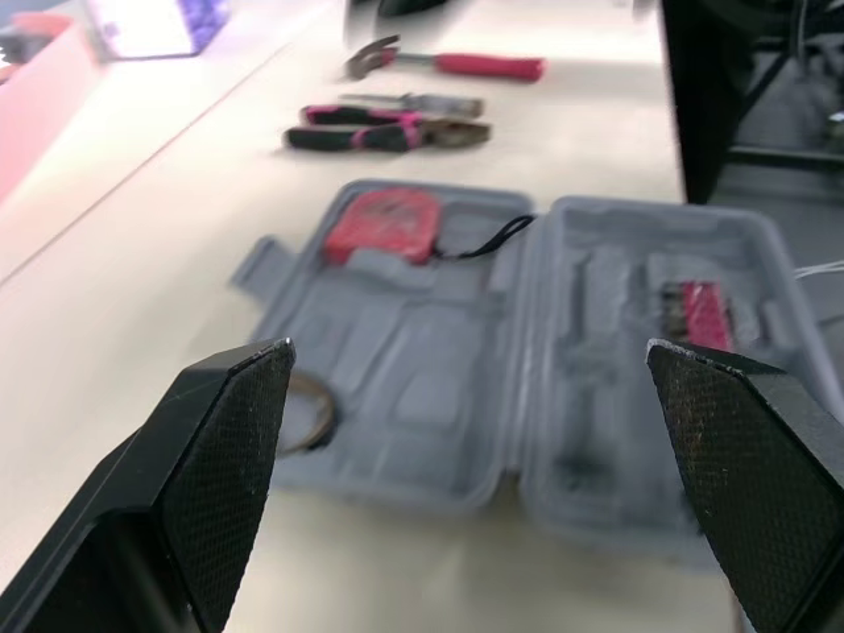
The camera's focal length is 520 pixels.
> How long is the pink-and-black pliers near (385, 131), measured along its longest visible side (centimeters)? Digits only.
14.8
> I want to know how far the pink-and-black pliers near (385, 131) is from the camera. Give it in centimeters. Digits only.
38.6
